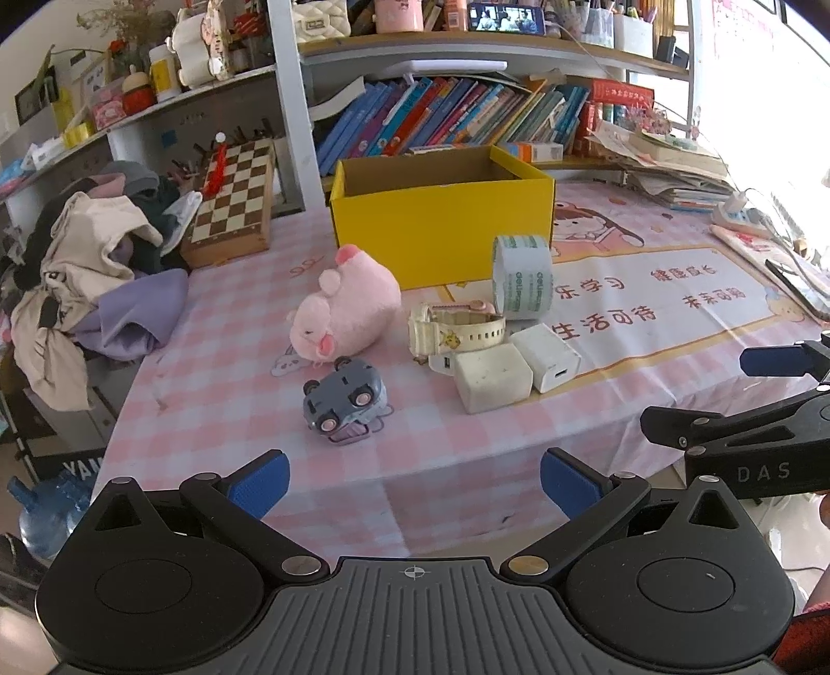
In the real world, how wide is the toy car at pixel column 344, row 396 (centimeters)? 6.0 centimeters, roughly.
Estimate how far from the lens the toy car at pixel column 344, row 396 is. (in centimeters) The toy car at pixel column 344, row 396 sits about 25.7 centimeters away.
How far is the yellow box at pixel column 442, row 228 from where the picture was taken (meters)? 0.385 meters or so.
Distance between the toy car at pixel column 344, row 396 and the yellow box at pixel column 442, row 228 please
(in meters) ~0.218 meters
